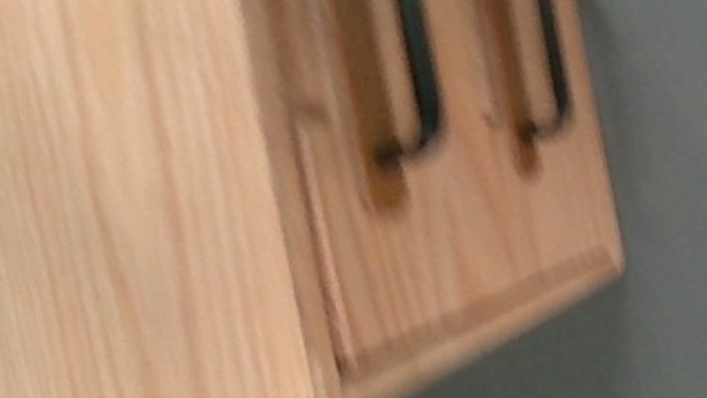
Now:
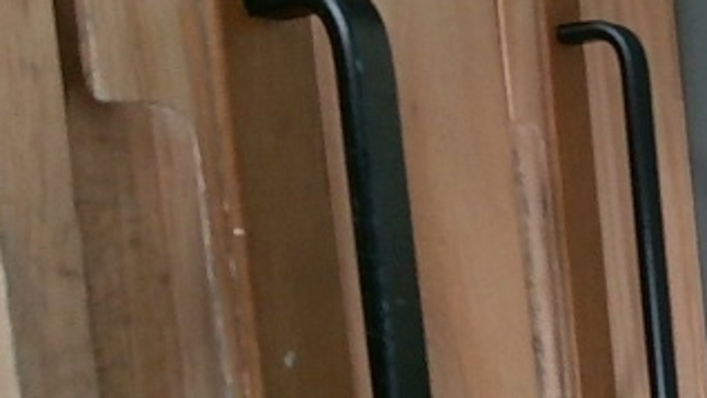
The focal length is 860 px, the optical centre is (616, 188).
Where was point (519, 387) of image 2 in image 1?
[465, 65]
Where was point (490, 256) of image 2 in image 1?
out of view
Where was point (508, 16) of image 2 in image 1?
out of view
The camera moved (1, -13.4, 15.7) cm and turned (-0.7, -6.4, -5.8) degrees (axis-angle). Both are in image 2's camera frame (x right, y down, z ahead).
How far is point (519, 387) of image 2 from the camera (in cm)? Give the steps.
In image 1: (465, 65)
Lens distortion: small
With the camera's turn undone = (465, 65) rotated by (0.7, 6.4, 5.8) degrees = (576, 46)
Parallax in y = 46 - 387 = -341 px
Pixels from centre = 46 - 188 = -142 px
Depth = (focal length × move down - pixels from centre × move ahead) / parallax = (860 × (-13.4) - (-142) × 15.7) / (-341) = (-11524 - (-2229.4)) / (-341) = -9294.6 / (-341) = 27.3 cm
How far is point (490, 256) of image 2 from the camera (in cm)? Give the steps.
In image 1: out of view, so can't triangulate
Depth by eye ≈ 26.2 cm
